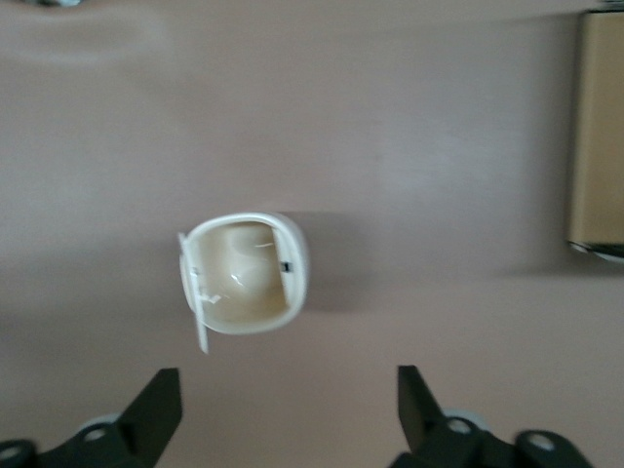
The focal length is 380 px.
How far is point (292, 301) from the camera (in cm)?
41.1
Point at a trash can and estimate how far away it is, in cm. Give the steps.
Position in the image: (249, 275)
Opposite edges: (230, 215), (263, 332)
Size in pixels = √((263 − 230)² + (332 − 215)²) = 122 px
Physical size ≈ 13.3 cm
Distance from the camera = focal length × physical size ÷ size in pixels = 380 × 13.3 ÷ 122 = 41.4 cm
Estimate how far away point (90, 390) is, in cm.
58.9
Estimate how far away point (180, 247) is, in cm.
55.5
